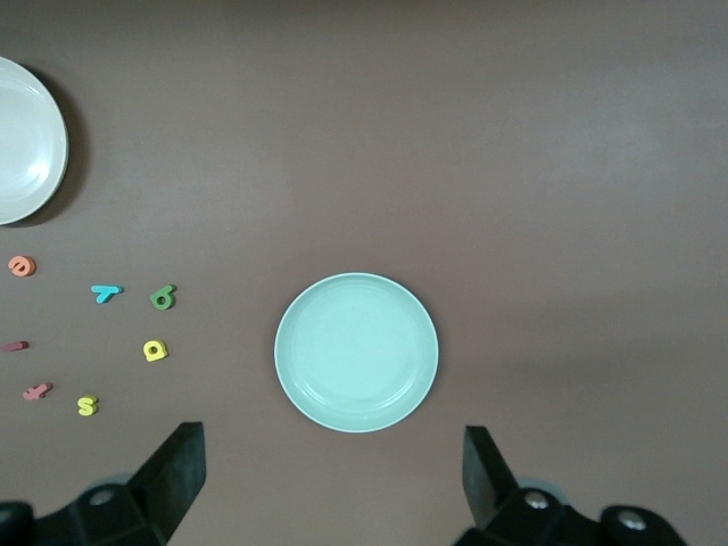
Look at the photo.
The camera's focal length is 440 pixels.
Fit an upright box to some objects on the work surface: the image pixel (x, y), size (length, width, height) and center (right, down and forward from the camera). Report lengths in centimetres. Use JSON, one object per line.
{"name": "turquoise plate", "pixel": [354, 352], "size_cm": [19.4, 19.4, 2.0], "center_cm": [-0.9, 9.9, 54.8]}

